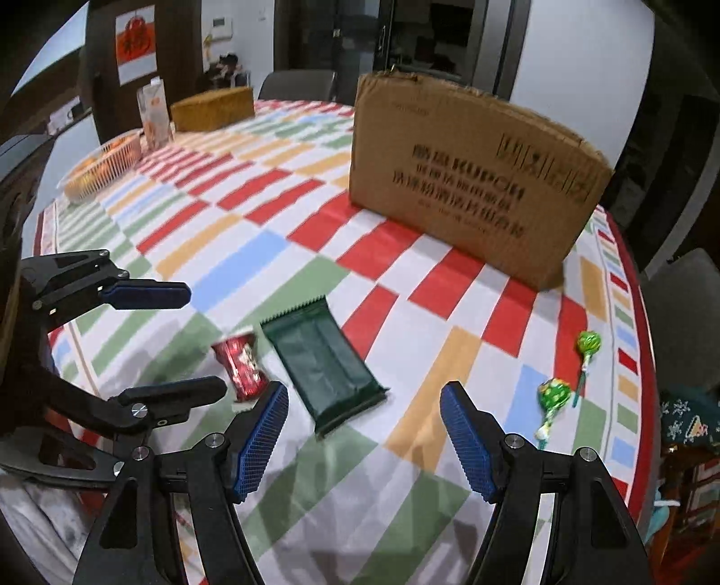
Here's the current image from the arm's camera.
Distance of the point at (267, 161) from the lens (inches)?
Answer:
14.8
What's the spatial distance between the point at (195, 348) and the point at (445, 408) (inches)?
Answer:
7.1
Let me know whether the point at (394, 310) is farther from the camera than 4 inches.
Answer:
Yep.
